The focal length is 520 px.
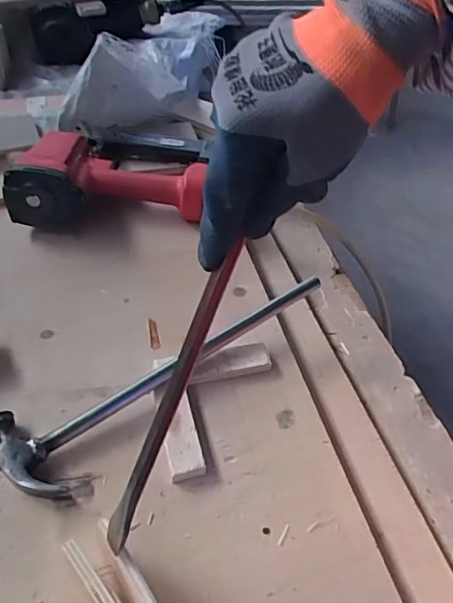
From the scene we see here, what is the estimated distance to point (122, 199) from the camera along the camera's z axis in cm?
69.2

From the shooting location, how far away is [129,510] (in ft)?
1.142

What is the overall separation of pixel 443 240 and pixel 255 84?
1.837 m

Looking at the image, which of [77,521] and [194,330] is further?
[77,521]

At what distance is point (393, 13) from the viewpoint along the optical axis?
22.2cm

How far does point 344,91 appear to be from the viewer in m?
0.231

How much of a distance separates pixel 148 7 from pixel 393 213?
125.3cm

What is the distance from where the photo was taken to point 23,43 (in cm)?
96.0

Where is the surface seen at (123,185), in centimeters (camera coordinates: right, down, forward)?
(-13.4, -15.2, 68.0)

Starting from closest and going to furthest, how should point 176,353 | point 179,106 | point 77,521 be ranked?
point 77,521 < point 176,353 < point 179,106

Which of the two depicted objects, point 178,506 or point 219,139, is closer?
point 219,139

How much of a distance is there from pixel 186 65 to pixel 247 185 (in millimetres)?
836

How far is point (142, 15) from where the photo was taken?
104.0cm

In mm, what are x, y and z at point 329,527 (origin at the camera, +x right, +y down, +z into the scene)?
(87, 191, 443)

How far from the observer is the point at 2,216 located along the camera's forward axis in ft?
2.200

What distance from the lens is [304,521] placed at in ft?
1.458

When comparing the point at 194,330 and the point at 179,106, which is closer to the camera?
the point at 194,330

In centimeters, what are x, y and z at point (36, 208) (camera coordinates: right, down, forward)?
(-23.2, -11.4, 63.3)

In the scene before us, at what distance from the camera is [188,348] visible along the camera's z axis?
316 mm

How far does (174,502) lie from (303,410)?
15.5cm

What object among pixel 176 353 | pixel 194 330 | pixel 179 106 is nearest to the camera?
pixel 194 330

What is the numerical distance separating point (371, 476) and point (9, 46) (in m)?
0.950

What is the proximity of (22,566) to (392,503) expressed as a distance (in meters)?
0.323
